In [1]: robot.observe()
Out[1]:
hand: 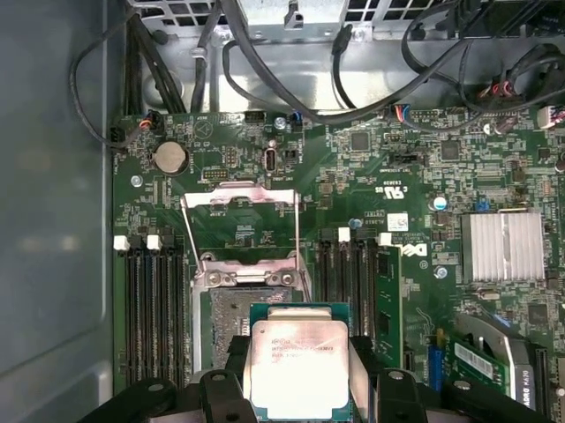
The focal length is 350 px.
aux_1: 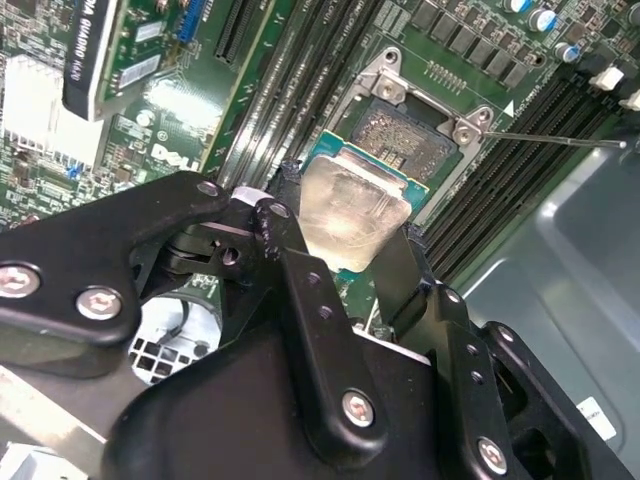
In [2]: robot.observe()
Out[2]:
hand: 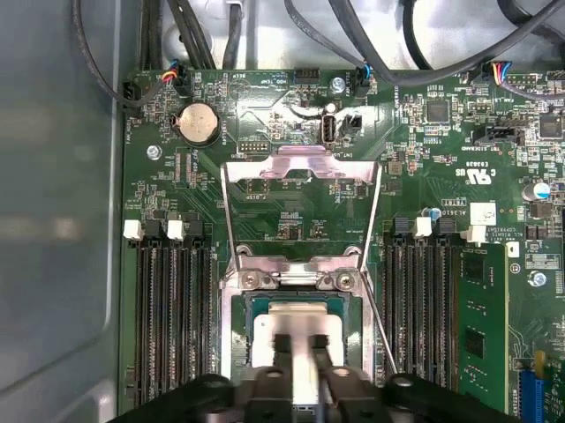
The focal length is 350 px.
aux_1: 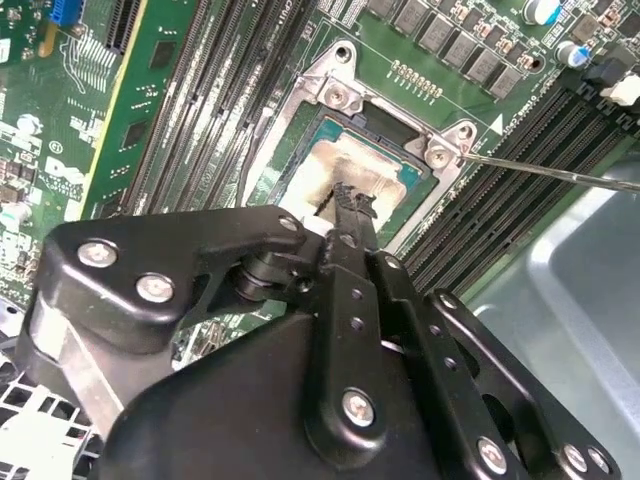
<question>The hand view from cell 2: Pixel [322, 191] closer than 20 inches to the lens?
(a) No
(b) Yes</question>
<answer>b</answer>
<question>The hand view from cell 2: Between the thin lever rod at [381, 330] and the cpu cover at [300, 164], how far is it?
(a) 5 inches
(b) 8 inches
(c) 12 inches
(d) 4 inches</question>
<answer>d</answer>
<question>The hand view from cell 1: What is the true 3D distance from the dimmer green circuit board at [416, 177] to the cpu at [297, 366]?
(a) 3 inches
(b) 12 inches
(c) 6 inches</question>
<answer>c</answer>
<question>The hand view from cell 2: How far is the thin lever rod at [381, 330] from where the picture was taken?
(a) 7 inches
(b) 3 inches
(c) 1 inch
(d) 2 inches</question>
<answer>a</answer>
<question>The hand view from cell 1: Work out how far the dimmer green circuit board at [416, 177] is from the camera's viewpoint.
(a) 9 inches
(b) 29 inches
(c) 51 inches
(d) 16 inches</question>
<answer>a</answer>
